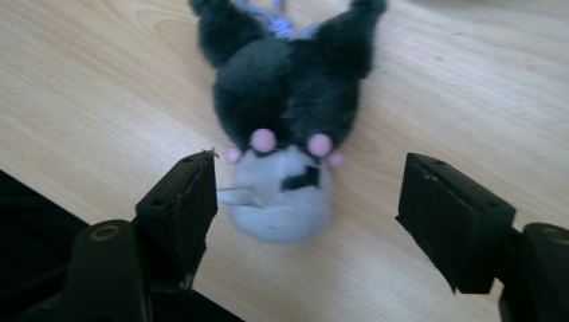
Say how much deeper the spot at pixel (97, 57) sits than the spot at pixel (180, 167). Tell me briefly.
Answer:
0.099 meters farther.
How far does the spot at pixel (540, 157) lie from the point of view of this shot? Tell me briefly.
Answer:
Looks like 0.159 meters.
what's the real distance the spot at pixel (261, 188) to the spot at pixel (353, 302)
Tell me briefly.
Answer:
About 0.105 meters apart.
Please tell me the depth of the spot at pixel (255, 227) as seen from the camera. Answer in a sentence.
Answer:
I'd estimate 0.130 meters.
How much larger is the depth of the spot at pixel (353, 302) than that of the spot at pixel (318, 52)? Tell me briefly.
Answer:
Approximately 0.047 meters.
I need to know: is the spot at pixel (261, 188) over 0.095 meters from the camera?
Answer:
yes
